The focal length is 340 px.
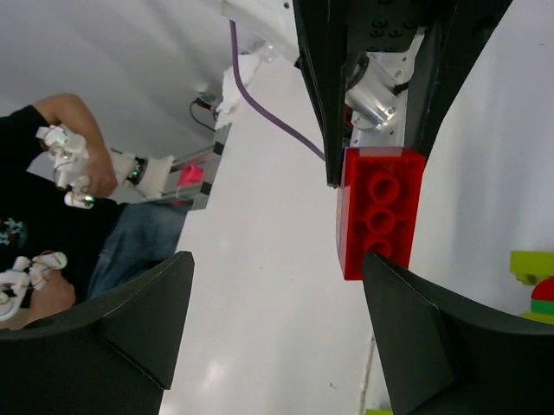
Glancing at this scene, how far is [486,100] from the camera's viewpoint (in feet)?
1.24

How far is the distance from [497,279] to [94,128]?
1041 mm

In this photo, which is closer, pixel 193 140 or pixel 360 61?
pixel 360 61

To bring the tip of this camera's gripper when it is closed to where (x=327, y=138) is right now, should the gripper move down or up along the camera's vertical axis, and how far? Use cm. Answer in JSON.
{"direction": "up", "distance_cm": 5.7}

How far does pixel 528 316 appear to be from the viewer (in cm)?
26.0

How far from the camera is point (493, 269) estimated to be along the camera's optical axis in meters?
0.32

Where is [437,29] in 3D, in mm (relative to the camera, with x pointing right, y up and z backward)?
(63, 74, -137)

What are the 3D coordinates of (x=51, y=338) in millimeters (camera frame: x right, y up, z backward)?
(-42, -23, -60)

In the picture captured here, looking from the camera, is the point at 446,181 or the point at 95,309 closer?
the point at 95,309

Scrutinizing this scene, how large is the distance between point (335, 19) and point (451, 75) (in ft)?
0.17

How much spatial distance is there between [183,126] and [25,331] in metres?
1.65

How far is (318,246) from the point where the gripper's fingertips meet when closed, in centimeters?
34.7

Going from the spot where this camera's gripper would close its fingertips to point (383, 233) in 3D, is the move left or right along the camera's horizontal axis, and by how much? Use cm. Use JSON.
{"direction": "right", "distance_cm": 5.0}

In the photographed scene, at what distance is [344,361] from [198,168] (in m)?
0.66

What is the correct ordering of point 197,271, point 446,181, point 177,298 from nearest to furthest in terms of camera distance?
point 177,298
point 446,181
point 197,271

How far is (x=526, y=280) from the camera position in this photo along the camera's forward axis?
281 mm

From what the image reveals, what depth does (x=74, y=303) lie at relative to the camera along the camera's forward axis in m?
0.96

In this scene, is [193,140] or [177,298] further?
[193,140]

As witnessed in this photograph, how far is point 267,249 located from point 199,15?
2.387 feet

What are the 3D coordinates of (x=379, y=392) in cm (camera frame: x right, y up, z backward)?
(10.2, -19.1, -35.7)

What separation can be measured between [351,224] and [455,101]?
33.2 centimetres

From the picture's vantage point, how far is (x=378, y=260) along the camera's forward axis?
130 mm

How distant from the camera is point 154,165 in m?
1.05

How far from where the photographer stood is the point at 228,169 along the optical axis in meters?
0.79

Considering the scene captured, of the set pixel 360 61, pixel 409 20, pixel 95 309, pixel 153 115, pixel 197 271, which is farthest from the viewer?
pixel 153 115

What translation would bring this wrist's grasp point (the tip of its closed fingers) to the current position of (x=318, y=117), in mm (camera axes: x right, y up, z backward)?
(20, 68, -19)

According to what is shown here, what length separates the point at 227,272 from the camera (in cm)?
64.7
